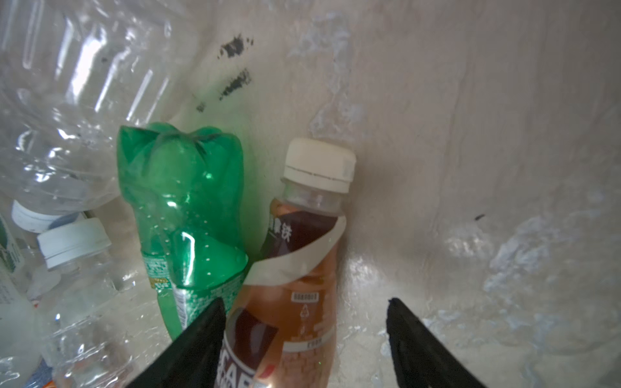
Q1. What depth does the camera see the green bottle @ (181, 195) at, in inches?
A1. 3.7 inches

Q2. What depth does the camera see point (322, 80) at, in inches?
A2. 4.4 inches

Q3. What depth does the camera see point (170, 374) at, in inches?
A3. 2.3 inches

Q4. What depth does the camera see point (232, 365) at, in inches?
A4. 3.6 inches

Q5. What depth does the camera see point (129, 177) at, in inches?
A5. 3.7 inches

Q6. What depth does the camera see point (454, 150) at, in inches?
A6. 3.9 inches

